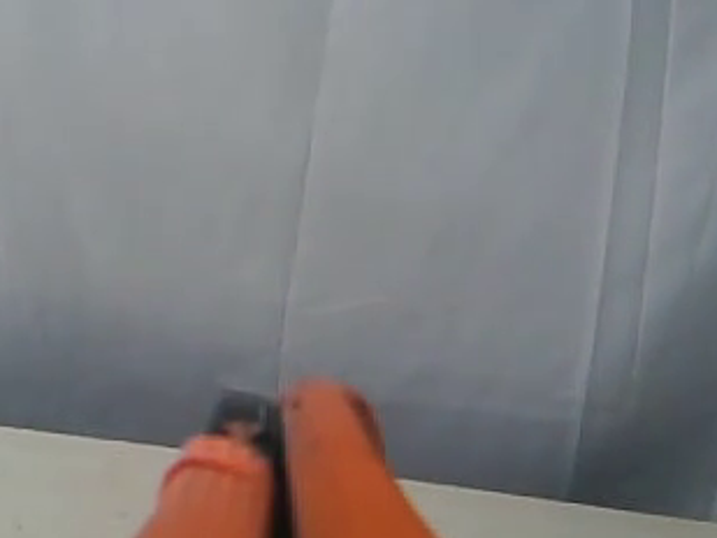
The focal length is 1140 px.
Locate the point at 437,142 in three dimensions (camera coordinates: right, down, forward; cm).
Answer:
(5.3, -8.4, 76.1)

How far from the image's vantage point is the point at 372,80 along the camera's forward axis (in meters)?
0.740

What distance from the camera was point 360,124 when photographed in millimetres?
753

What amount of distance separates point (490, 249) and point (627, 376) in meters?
0.143

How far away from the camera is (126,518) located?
2.260 feet

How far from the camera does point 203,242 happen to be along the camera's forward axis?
78.4 centimetres

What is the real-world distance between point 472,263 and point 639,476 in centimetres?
21.6

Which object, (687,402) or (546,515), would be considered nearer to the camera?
(546,515)

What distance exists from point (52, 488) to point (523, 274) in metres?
0.343

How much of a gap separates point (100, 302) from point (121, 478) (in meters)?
0.135

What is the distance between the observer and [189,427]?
0.845m

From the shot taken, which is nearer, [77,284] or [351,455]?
[351,455]

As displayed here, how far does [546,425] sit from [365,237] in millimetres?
199

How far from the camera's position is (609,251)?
0.799 meters

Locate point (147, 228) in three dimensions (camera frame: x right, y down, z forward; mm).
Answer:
(-145, -28, 778)

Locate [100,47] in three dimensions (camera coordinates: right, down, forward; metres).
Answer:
(-0.167, -0.143, 0.723)

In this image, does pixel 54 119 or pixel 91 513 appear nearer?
pixel 91 513

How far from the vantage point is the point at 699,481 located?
883 mm

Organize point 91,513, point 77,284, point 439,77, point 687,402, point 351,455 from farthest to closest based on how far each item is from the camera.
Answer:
point 687,402
point 77,284
point 439,77
point 91,513
point 351,455

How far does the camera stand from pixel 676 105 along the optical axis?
29.82 inches

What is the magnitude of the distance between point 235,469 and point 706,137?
2.361 ft

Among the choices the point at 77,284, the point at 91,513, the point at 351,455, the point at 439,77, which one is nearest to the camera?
the point at 351,455

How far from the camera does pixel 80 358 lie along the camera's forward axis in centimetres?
81.7
